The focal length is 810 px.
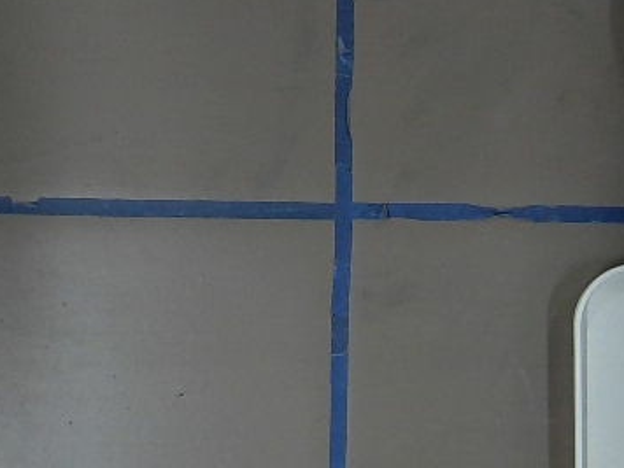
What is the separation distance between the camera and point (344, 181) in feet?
1.559

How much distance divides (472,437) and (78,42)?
12.80 inches

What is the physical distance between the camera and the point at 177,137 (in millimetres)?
474

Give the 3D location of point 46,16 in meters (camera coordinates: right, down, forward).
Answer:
(-0.149, -0.122, 0.470)

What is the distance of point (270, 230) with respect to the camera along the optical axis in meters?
0.476

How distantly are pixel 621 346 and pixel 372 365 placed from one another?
15.0 centimetres

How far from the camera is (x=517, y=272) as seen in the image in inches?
18.78

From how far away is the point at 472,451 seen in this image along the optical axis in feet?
1.579

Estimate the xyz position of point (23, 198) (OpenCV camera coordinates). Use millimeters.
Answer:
(-165, -20, 474)

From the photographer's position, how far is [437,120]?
0.474 meters

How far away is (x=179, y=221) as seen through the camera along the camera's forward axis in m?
0.476

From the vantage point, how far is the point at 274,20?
47.2cm

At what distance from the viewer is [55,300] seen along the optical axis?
0.477m

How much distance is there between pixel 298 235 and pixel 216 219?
1.92 inches

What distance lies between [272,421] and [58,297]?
0.477 ft

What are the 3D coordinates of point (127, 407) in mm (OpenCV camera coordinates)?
(-110, 104, 480)

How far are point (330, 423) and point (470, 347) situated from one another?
0.096 m

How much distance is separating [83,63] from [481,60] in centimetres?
22.7
